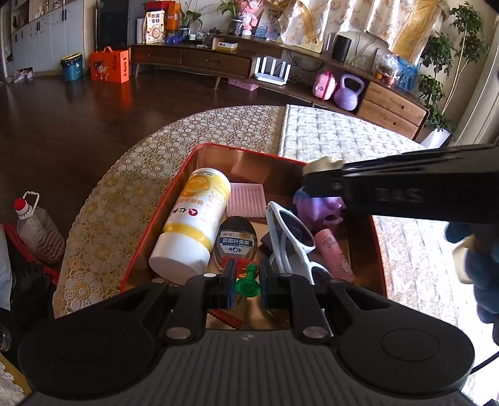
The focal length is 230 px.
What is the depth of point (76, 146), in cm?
105.1
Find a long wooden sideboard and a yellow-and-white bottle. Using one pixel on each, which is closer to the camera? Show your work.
Long wooden sideboard: at (218, 62), depth: about 151.8 cm
Yellow-and-white bottle: at (192, 225), depth: about 17.6 cm
Depths: 17.6 < 151.8
Answer: yellow-and-white bottle
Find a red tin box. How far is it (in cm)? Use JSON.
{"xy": [156, 219], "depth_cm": 16.5}
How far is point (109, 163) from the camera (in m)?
0.995
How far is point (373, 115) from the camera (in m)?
1.417
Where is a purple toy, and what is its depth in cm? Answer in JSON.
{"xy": [318, 208], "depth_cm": 21.5}
